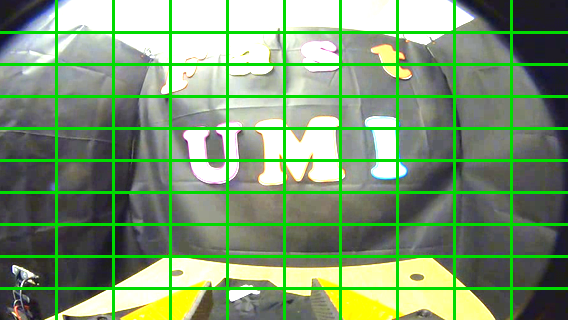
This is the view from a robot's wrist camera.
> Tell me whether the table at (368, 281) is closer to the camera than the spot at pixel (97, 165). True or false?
true
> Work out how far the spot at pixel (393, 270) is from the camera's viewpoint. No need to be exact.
54 cm
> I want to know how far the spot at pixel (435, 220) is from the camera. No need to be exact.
78 cm
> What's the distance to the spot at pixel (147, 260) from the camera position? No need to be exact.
84 cm
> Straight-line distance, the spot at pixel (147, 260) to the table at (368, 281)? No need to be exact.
111 cm
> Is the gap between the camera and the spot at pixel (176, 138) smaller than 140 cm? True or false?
true
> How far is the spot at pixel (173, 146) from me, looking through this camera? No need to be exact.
94 cm
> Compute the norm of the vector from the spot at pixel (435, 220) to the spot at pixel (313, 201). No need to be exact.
63 cm
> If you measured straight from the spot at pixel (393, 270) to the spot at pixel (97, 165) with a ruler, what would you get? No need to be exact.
132 cm
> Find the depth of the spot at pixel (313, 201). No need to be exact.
84 cm
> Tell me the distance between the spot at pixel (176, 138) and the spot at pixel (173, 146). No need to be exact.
5 cm
